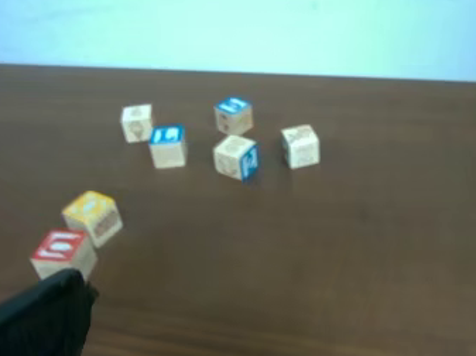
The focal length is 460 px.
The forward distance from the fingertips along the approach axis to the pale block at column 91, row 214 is 23.6 centimetres.
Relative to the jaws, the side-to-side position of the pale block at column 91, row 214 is 17.6 centimetres left.
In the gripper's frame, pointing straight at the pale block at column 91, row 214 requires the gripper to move down.
